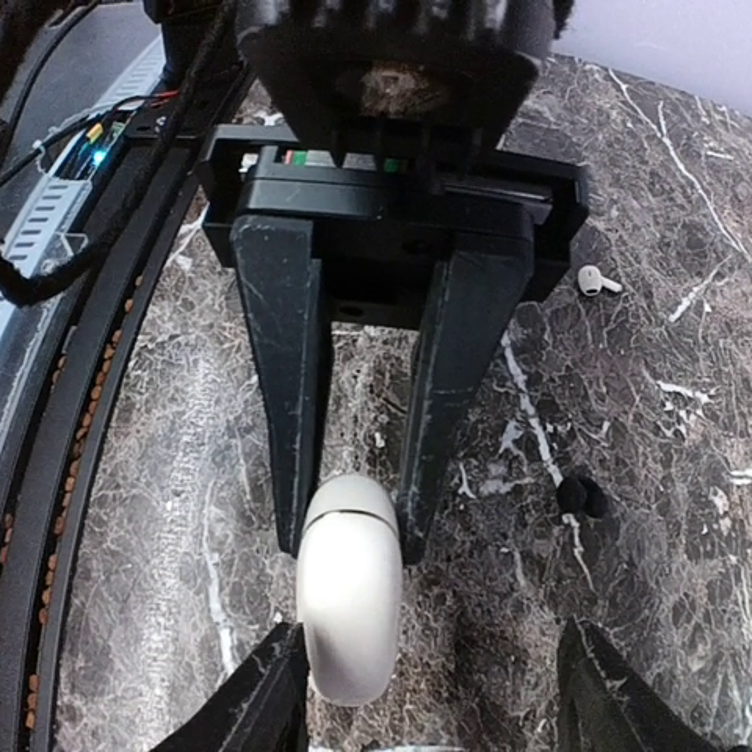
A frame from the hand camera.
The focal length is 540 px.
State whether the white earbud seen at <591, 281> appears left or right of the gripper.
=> From the hand's current position, the white earbud seen at <591, 281> is to the right.
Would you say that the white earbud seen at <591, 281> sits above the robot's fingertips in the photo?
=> Yes.
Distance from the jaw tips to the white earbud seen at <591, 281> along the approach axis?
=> The remaining forward travel before the fingers are even with the white earbud seen at <591, 281> is 0.252 meters.
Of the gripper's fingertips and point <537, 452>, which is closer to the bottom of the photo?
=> The gripper's fingertips are closer to the bottom edge than point <537, 452>.
